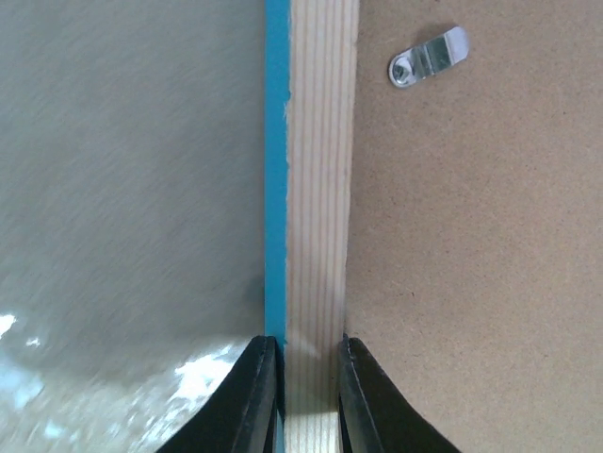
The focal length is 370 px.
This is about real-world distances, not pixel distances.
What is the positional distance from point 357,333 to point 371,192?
40 mm

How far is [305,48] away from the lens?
0.229ft

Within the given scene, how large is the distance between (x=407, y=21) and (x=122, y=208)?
0.08 meters

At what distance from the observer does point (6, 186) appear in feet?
0.26

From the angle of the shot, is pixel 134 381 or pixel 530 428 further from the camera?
pixel 530 428

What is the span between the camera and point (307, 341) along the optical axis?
0.263 feet

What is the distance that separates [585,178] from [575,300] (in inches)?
1.66

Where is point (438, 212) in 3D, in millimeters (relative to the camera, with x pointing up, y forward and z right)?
(4, 102, 38)

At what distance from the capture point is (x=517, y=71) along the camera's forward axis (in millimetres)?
100

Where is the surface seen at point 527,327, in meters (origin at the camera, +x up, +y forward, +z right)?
(-0.033, 0.122, 0.075)

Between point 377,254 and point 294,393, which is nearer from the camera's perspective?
point 294,393

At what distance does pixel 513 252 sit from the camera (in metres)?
0.11

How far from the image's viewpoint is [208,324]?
0.10 metres

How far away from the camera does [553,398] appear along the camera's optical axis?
0.434ft

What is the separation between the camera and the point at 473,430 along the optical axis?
12.6cm

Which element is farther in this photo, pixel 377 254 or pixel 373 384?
pixel 377 254

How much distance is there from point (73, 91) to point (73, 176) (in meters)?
0.02

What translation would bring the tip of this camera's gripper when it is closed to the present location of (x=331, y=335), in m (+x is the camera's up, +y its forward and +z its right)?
(0.010, -0.014, 0.005)

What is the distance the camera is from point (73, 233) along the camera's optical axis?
85 millimetres

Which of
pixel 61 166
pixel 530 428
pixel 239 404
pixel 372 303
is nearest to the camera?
pixel 239 404

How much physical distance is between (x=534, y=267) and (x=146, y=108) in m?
0.12

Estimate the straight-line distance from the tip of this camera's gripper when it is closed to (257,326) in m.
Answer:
0.02

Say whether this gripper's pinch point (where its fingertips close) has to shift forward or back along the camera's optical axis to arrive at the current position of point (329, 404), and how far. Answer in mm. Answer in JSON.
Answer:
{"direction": "back", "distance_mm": 35}

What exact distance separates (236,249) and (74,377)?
5.2 cm

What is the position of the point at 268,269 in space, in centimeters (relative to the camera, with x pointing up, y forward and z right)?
(-1.0, 8.9, -0.8)

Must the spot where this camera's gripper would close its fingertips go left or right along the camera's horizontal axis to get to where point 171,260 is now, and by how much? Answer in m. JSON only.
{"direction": "left", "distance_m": 0.035}

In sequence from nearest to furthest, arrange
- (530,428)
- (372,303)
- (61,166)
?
1. (61,166)
2. (372,303)
3. (530,428)
